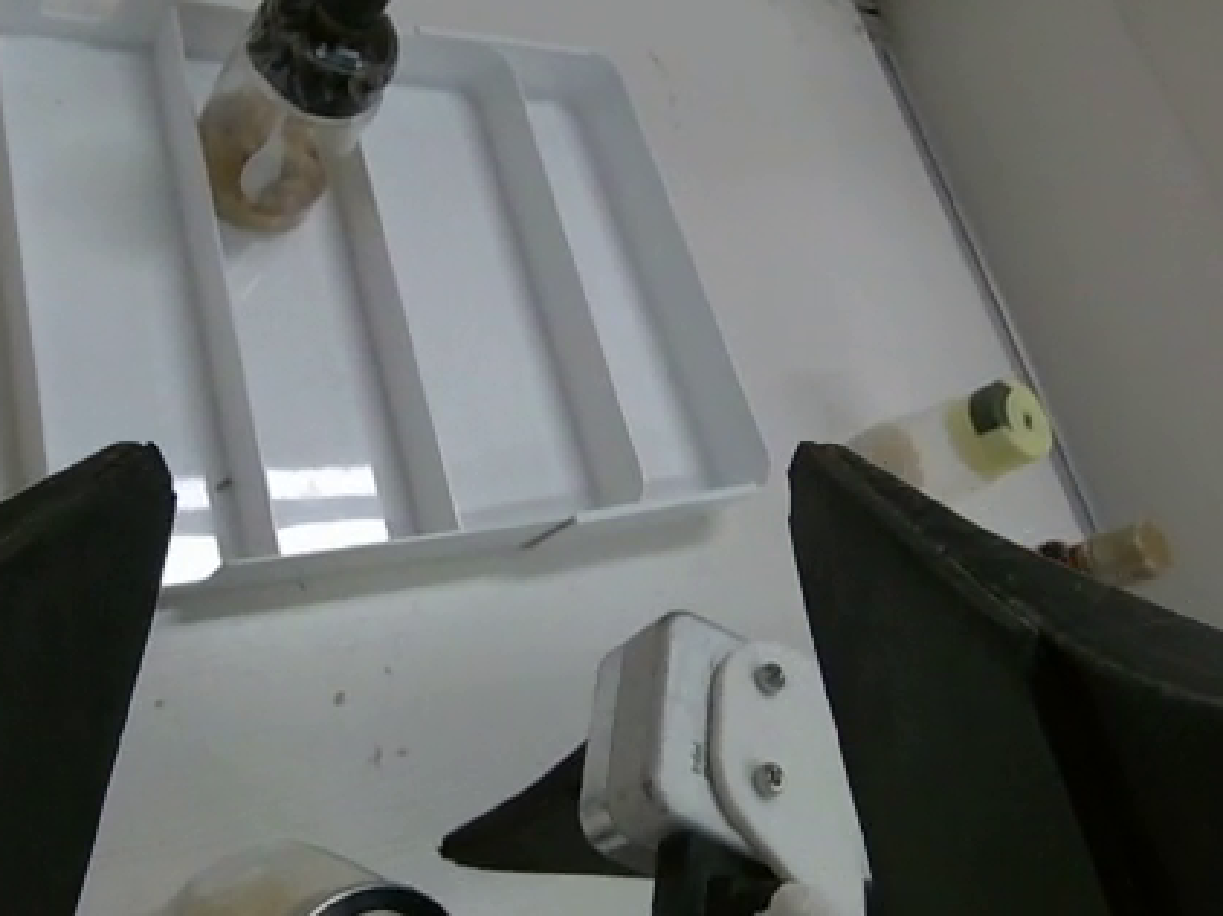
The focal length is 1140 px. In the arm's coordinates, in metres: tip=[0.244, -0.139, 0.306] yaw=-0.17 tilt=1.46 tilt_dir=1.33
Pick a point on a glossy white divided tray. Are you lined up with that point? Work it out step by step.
Glossy white divided tray: at (470, 360)
Spot straight below the gripper: (33, 809)
Error right in the image ≈ 0.158 m
Error up in the image ≈ 0.218 m
Image right, in the arm's axes = (cos(yaw), sin(yaw)) = (cos(-0.17), sin(-0.17)) = (0.986, -0.169)
Image up, in the arm's axes = (-sin(yaw), cos(yaw)) = (0.169, 0.986)
Move = error right · image right + error up · image up = 0.158 · (0.986, -0.169) + 0.218 · (0.169, 0.986) = (0.193, 0.188) m
Goal = tip + move = (0.244, -0.139) + (0.193, 0.188) = (0.437, 0.049) m
Length of the move = √(0.193² + 0.188²) = 0.269 m
Lined up (within 0.02 m)? 0.269 ≥ 0.02, so no
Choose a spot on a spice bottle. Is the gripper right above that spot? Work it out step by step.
Spice bottle: at (297, 94)
Spot straight below the gripper: (33, 809)
Error right in the image ≈ 0.029 m
Error up in the image ≈ 0.252 m
Image right, in the arm's axes = (cos(yaw), sin(yaw)) = (cos(-0.17), sin(-0.17)) = (0.986, -0.169)
Image up, in the arm's axes = (-sin(yaw), cos(yaw)) = (0.169, 0.986)
Move = error right · image right + error up · image up = 0.029 · (0.986, -0.169) + 0.252 · (0.169, 0.986) = (0.071, 0.244) m
Goal = tip + move = (0.244, -0.139) + (0.071, 0.244) = (0.315, 0.105) m
Length of the move = √(0.071² + 0.244²) = 0.254 m
Lined up (within 0.02 m)? 0.254 ≥ 0.02, so no
